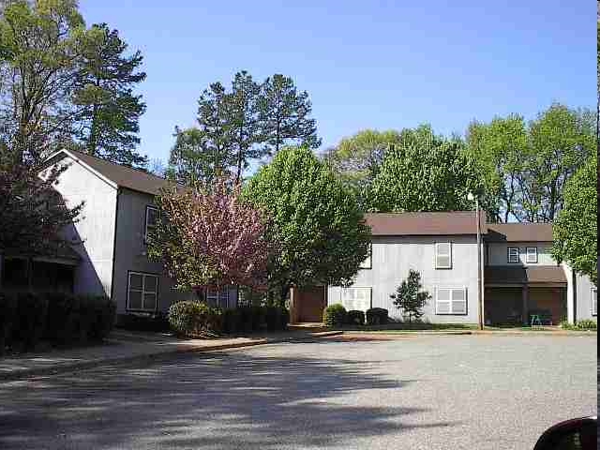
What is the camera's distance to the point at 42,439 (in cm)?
748

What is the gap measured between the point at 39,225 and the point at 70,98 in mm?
23349

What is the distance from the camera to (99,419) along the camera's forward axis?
8.69 metres

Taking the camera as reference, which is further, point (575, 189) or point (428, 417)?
point (575, 189)

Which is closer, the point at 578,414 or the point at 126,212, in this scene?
the point at 578,414

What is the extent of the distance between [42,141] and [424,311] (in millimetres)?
28550

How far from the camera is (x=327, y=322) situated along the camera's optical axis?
3850 centimetres

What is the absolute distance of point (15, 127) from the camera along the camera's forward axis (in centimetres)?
1953

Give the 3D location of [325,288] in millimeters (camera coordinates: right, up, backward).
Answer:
(1515, -3719, -42781)

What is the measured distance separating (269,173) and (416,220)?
1416cm

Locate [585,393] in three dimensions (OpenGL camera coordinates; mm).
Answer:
(4430, -2612, -11297)

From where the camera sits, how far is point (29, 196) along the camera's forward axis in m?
16.8

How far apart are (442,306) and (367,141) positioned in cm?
2219

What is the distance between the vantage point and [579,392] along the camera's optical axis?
37.3ft

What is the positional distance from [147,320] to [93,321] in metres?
5.58

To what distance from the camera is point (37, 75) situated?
3631 centimetres

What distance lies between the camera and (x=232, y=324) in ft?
86.3

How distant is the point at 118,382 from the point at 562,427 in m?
10.6

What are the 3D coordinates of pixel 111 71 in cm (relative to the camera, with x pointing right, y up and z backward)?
(-1169, 948, -4503)

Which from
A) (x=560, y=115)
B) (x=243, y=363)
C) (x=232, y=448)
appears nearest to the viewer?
(x=232, y=448)

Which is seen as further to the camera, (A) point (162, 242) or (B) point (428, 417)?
(A) point (162, 242)

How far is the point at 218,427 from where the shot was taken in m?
8.16

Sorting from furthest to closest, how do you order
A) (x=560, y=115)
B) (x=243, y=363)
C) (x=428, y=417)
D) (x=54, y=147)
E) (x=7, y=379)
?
(x=560, y=115) > (x=54, y=147) > (x=243, y=363) > (x=7, y=379) > (x=428, y=417)
